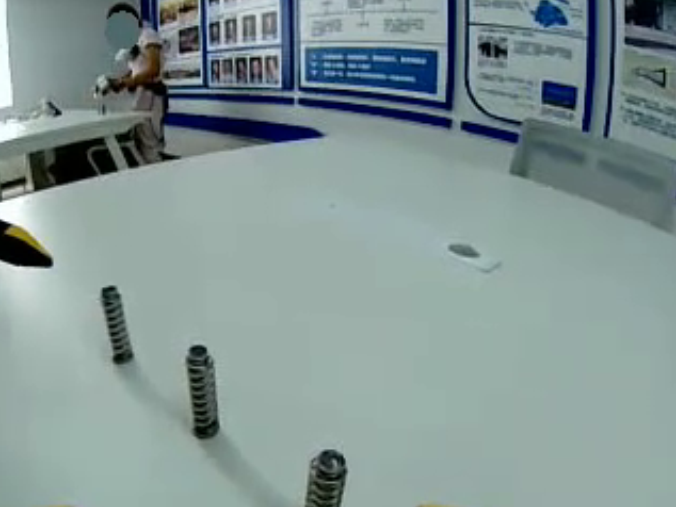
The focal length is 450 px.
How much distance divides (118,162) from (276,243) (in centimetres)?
191.3

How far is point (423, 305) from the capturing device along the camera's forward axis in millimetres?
402

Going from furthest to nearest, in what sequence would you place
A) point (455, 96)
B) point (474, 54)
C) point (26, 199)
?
point (455, 96)
point (474, 54)
point (26, 199)

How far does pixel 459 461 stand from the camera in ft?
0.77

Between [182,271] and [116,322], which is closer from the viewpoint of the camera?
[116,322]

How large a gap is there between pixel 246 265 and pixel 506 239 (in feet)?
1.17

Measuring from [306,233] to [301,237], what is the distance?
0.75 inches

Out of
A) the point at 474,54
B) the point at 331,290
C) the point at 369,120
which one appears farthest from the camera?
the point at 369,120

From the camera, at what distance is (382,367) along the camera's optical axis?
12.39 inches

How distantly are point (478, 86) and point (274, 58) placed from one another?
5.133 ft

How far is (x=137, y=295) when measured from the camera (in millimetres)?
382

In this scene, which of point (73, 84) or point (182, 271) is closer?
point (182, 271)

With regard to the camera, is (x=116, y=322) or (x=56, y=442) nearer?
(x=56, y=442)

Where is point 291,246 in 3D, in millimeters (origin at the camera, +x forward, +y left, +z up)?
(509, 53, 8)

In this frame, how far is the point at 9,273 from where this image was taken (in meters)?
0.41

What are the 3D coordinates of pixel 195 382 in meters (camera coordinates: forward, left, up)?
(0.224, 0.075, -0.068)

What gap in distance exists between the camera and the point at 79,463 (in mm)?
201

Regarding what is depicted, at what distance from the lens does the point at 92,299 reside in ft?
1.21

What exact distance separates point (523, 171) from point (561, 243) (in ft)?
1.53

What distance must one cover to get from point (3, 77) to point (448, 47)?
3856 millimetres

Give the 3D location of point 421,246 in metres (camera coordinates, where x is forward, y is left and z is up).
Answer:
(0.536, -0.100, 0.010)

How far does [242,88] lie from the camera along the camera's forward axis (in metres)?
3.35

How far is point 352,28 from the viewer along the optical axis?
8.210 feet
